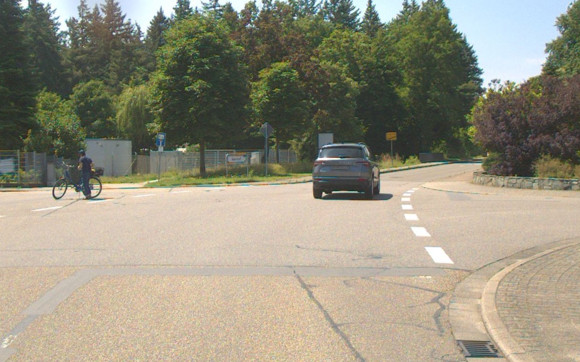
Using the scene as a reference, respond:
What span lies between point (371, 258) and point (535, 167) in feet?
76.5

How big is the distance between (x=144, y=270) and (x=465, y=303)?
410 cm

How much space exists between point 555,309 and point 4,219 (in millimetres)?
13201

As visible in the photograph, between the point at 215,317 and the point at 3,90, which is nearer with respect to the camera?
the point at 215,317

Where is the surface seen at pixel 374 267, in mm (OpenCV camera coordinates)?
(1096, 1071, 10317)

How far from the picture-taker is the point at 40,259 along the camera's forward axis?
10749mm

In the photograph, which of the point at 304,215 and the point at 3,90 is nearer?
the point at 304,215

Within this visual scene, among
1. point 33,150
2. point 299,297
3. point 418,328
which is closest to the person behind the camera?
point 418,328

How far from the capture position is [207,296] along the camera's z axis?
8.22 m

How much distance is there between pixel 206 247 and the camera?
11899mm

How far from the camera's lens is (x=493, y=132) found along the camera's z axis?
111 feet

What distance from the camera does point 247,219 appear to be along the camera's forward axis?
54.1 feet

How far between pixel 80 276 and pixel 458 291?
4.48 m

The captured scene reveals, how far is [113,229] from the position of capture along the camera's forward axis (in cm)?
1455

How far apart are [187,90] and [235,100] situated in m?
3.72

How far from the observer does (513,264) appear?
10714 millimetres

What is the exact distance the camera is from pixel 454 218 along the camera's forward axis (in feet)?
54.9

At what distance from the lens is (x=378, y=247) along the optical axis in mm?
11927

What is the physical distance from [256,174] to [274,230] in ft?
101

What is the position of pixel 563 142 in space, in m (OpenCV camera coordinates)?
(10.85, -1.48, 31.66)

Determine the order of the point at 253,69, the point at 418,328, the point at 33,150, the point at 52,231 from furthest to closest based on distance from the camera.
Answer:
1. the point at 253,69
2. the point at 33,150
3. the point at 52,231
4. the point at 418,328

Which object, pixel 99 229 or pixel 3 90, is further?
pixel 3 90

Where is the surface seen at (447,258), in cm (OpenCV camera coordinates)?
(218, 102, 1104)
